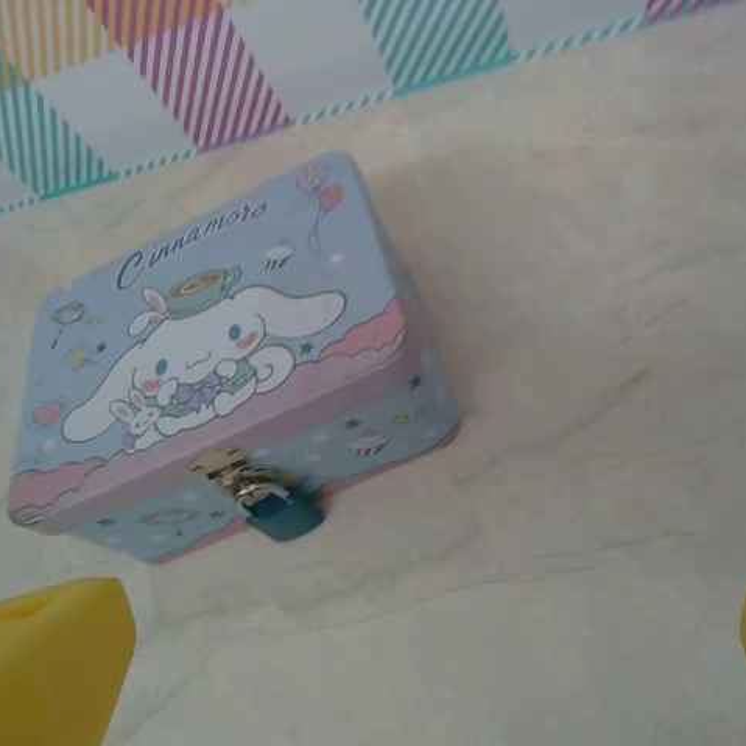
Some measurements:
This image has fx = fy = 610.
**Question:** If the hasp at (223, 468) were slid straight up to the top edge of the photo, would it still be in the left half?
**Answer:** Yes

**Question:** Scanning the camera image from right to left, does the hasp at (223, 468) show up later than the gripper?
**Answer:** Yes

